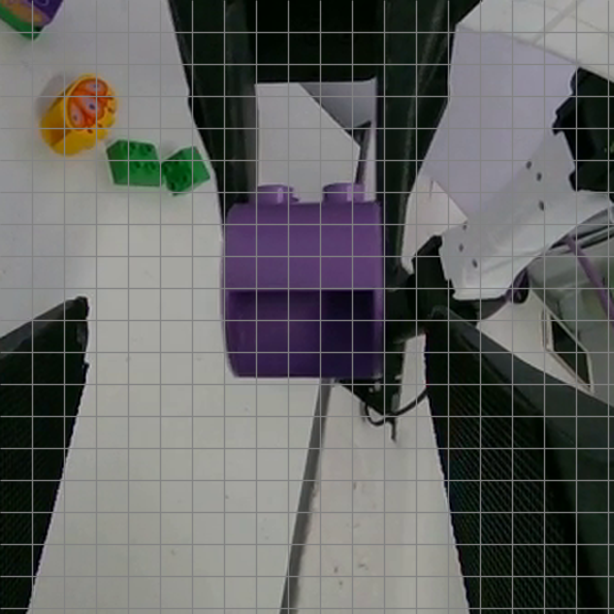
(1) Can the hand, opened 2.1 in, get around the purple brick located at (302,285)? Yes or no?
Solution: yes
